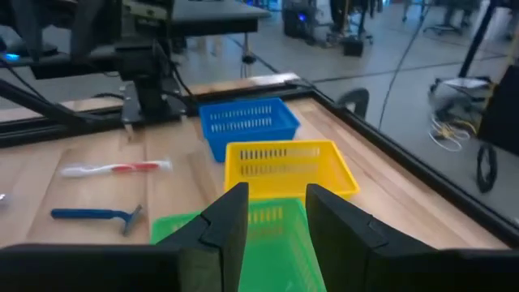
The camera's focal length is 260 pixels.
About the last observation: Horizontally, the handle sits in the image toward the left.
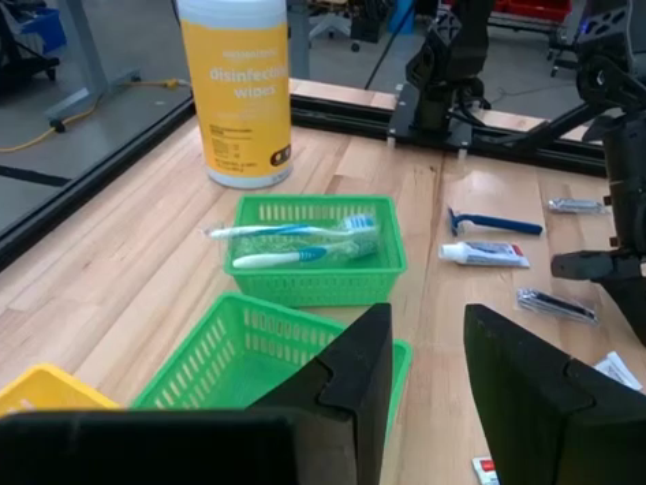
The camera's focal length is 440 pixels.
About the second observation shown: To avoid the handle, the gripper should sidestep left.
